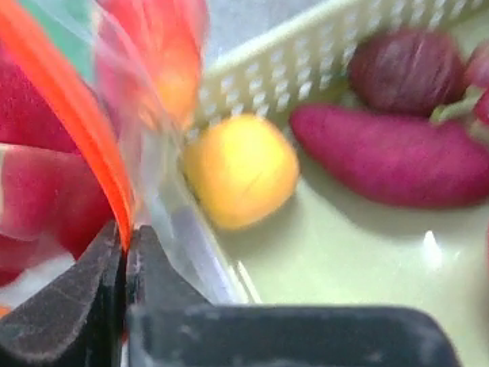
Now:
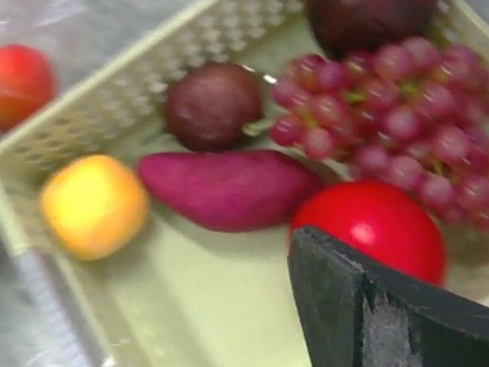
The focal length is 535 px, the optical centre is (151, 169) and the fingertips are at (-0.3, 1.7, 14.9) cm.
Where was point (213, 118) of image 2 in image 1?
[410, 78]
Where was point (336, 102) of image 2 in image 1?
out of view
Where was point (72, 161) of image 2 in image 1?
[225, 120]
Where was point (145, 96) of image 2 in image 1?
[310, 69]
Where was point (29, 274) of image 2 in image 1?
[176, 241]
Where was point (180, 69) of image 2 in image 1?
[355, 42]
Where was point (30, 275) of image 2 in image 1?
[177, 243]
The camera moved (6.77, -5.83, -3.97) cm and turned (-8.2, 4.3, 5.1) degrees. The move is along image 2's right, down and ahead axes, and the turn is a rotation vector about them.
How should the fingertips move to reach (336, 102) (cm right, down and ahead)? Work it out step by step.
In image 1: out of view, so can't triangulate
Estimated depth ≈ 28.3 cm
Right of the camera = (x − centre x) × depth / focal length = (336 − 151) × 28.3 / 535 = 9.8 cm
Down from the camera = (y − centre y) × depth / focal length = (102 − 169) × 28.3 / 535 = -3.5 cm
From the fingertips = (right, down, depth) − fingertips = (9.8, -3.5, 28.3) − (-0.3, 1.7, 14.9) = (10.1, -5.2, 13.4) cm
If I closed now, would that point be between the fingertips? no
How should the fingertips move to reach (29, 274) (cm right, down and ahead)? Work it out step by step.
In image 1: (176, 241)
Lens distortion: small
Without the rotation = (176, 241) rotated by (8.2, -4.3, -5.1) degrees = (139, 163)
Shift in y = 163 − 274 = -111 px
Pixels from centre = 163 − 169 = -6 px
Depth = (focal length × move down − pixels from centre × move ahead) / shift = (535 × (-5.83) − (-6) × (-3.97)) / (-111) = (-3119.05 − 23.82) / (-111) = -3142.87 / (-111) = 28.3 cm
Right of the camera = (x − centre x) × depth / focal length = (29 − 151) × 28.3 / 535 = -6.5 cm
Down from the camera = (y − centre y) × depth / focal length = (274 − 169) × 28.3 / 535 = 5.6 cm
From the fingertips = (right, down, depth) − fingertips = (-6.5, 5.6, 28.3) − (-0.3, 1.7, 14.9) = (-6.2, 3.9, 13.4) cm
If I closed now, would that point be between the fingertips? no
